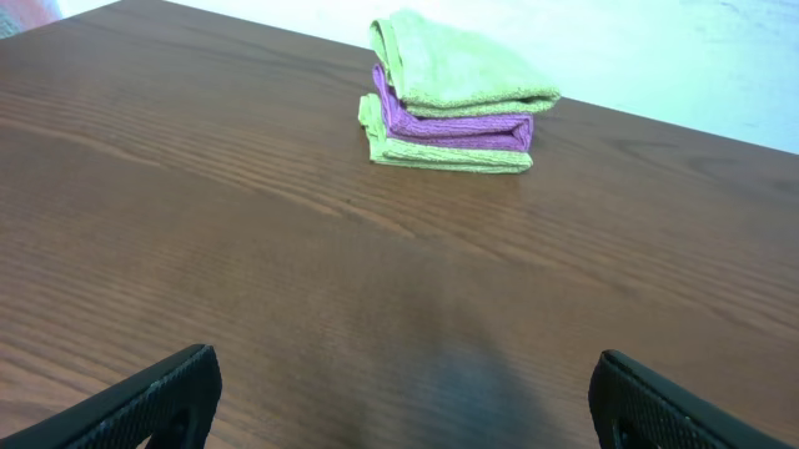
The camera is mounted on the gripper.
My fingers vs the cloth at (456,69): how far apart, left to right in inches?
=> Right: 1.9 in
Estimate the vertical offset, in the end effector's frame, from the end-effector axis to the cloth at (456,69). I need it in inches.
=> Up: 1.5 in
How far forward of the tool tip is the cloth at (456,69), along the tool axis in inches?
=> 12.6 in
